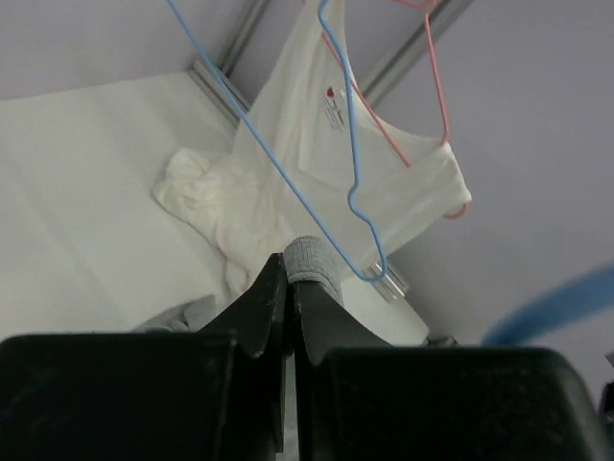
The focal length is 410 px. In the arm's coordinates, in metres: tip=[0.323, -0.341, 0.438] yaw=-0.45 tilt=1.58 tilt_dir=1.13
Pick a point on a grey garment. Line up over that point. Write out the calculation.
Grey garment: at (308, 256)
Going straight down, the gripper lands at: (103, 454)
Gap right in the image ≈ -0.002 m
Gap up in the image ≈ -0.009 m (as if seen from straight overhead; perspective puts the point's pixel above the landing spot)
Image right, in the arm's axes = (cos(yaw), sin(yaw)) = (cos(-0.45), sin(-0.45)) = (0.900, -0.435)
Image up, in the arm's axes = (-sin(yaw), cos(yaw)) = (0.435, 0.900)
Move = gap right · image right + gap up · image up = -0.002 · (0.900, -0.435) + (-0.009) · (0.435, 0.900) = (-0.006, -0.007) m
New position = tip + move = (0.323, -0.341) + (-0.006, -0.007) = (0.317, -0.348) m
Length of the move = √((-0.006)² + (-0.007)²) = 0.009 m
Already lined up (within 0.02 m)? 0.009 < 0.02, so yes
